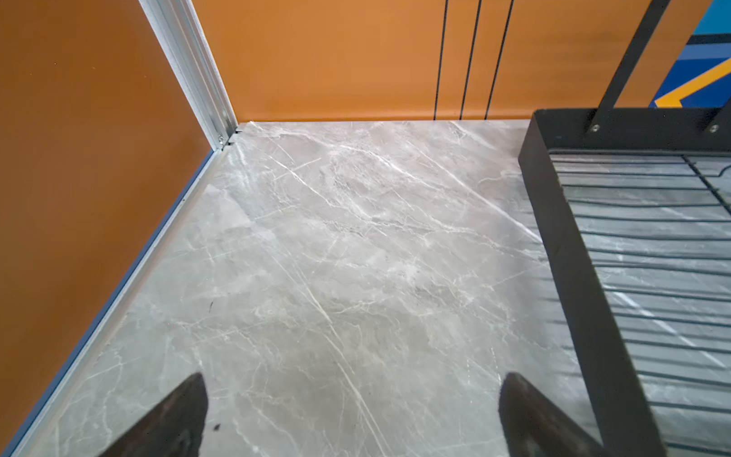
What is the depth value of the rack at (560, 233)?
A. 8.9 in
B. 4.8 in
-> A
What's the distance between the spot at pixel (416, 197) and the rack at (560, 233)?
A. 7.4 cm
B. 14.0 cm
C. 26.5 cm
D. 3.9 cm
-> B
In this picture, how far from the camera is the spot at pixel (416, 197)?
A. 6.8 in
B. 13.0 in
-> B
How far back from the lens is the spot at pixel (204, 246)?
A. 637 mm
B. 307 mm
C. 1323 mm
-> B
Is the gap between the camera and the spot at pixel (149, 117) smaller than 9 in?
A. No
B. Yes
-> A
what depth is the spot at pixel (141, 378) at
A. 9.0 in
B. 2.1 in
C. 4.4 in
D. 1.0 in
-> A
